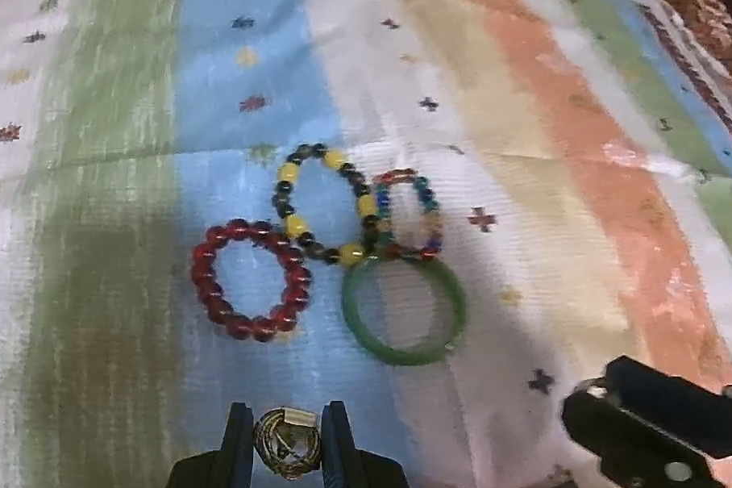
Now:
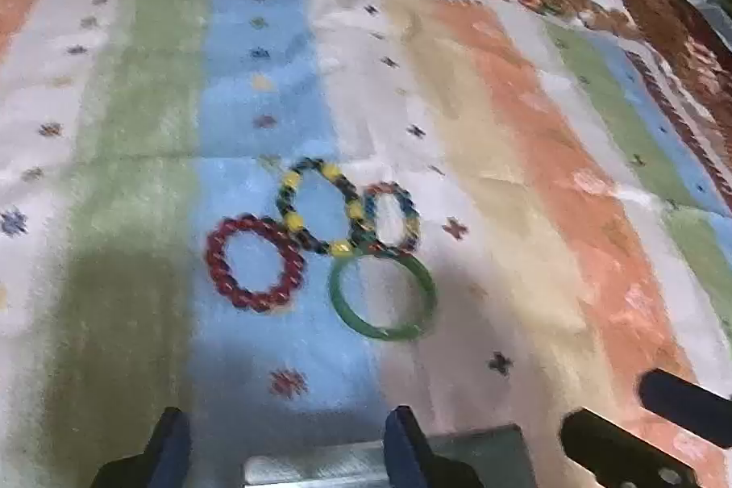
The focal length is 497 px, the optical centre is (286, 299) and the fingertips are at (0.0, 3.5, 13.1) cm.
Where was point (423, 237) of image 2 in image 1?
[446, 233]
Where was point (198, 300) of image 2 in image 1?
[189, 332]
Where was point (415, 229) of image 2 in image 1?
[436, 224]
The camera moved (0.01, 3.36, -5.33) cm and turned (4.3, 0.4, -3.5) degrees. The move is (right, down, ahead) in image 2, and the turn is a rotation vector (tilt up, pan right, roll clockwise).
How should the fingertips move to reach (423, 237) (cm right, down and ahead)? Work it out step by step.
In image 1: (446, 233)
Lens distortion: small
With the camera's turn undone = (446, 233) rotated by (-4.3, -0.4, 3.5) degrees = (444, 280)
Shift in y = 280 − 237 = 43 px
Pixels from centre = 280 − 299 = -19 px
Depth = (focal length × move down − pixels from centre × move ahead) / shift = (497 × 3.36 − (-19) × (-5.33)) / 43 = (1669.92 − 101.27) / 43 = 1568.65 / 43 = 36.5 cm
Right of the camera ≈ 10.4 cm
Down from the camera ≈ -4.7 cm
From the fingertips = (right, down, depth) − fingertips = (10.4, -4.7, 36.5) − (0.0, 3.5, 13.1) = (10.4, -8.2, 23.4) cm
Between the fingers? no
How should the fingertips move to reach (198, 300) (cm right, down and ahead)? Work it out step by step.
In image 1: (189, 332)
Lens distortion: small
With the camera's turn undone = (189, 332) rotated by (-4.3, -0.4, 3.5) degrees = (182, 364)
Shift in y = 364 − 300 = 64 px
Pixels from centre = 364 − 299 = 65 px
Depth = (focal length × move down − pixels from centre × move ahead) / shift = (497 × 3.36 − 65 × (-5.33)) / 64 = (1669.92 − (-346.45)) / 64 = 2016.37 / 64 = 31.5 cm
Right of the camera = (x − centre x) × depth / focal length = (198 − 286) × 31.5 / 497 = -5.6 cm
Down from the camera = (y − centre y) × depth / focal length = (300 − 299) × 31.5 / 497 = 0.1 cm
From the fingertips = (right, down, depth) − fingertips = (-5.6, 0.1, 31.5) − (0.0, 3.5, 13.1) = (-5.6, -3.4, 18.4) cm
Between the fingers? no
